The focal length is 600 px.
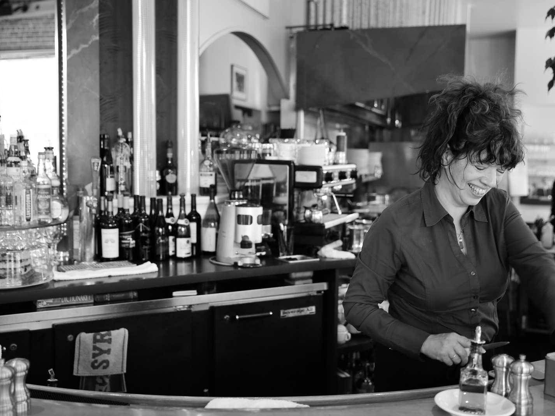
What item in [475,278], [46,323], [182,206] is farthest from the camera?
[182,206]

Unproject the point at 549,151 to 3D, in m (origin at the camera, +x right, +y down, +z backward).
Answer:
(4.09, -0.84, -9.01)

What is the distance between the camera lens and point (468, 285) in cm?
183

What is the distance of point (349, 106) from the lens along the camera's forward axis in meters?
5.99

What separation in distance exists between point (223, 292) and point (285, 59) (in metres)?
3.01

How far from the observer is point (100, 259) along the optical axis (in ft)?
10.3

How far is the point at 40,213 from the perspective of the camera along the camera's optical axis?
2810mm

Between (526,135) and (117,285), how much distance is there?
25.6 feet

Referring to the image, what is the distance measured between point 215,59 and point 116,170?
120 inches

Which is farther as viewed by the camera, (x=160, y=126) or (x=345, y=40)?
(x=345, y=40)

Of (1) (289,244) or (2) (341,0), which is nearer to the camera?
(1) (289,244)

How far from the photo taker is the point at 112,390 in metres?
2.70

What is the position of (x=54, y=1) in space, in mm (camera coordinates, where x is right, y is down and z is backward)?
(-1294, -1197, -3505)

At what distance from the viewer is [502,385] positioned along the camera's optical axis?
1.36 m

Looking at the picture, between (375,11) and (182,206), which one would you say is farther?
(375,11)

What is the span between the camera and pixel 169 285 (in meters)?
3.03

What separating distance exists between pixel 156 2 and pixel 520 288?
3.82 metres

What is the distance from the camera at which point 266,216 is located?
3.62 meters

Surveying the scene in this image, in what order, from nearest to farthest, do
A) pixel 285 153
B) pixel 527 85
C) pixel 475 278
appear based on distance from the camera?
pixel 475 278 → pixel 285 153 → pixel 527 85

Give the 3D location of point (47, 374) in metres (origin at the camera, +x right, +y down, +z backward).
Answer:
(-0.97, 0.70, -2.56)

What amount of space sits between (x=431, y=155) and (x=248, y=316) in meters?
1.53

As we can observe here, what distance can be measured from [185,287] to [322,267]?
0.74m

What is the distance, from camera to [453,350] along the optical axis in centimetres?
158
